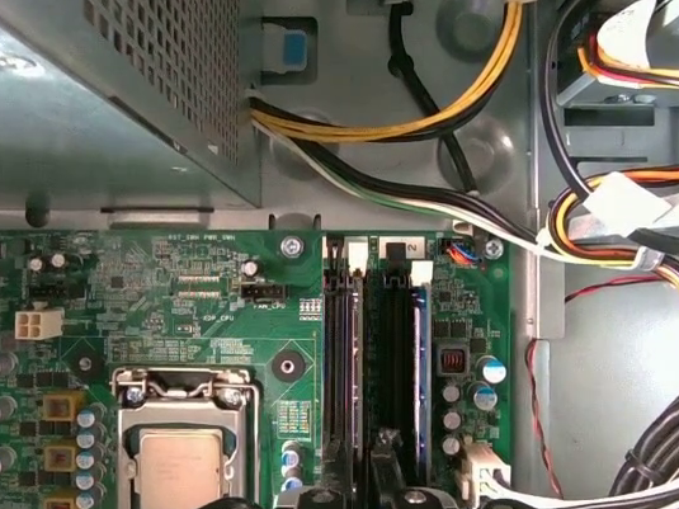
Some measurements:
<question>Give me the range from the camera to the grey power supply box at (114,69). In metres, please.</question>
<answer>0.070</answer>
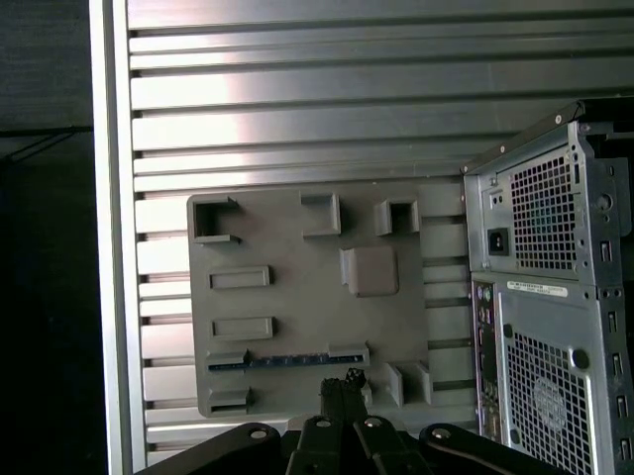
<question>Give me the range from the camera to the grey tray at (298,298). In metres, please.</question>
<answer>0.364</answer>
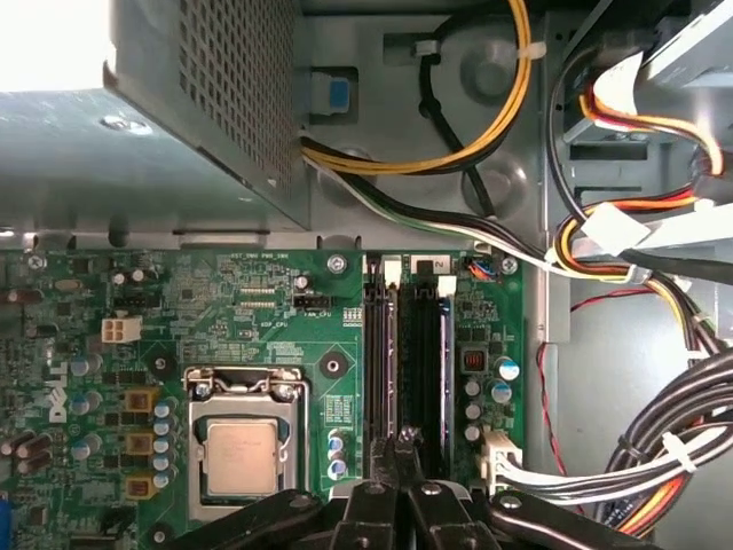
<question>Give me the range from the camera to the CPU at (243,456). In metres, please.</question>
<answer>0.188</answer>
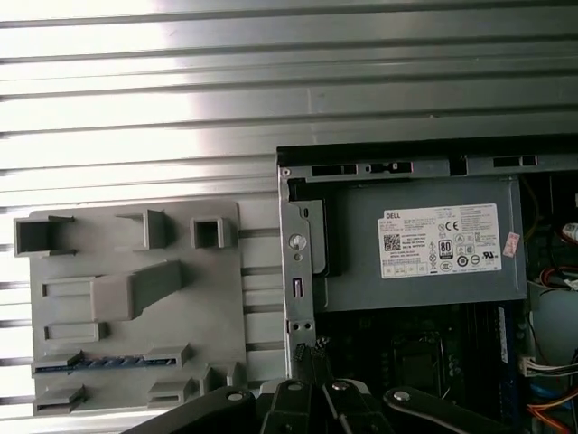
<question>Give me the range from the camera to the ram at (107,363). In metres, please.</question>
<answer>0.355</answer>
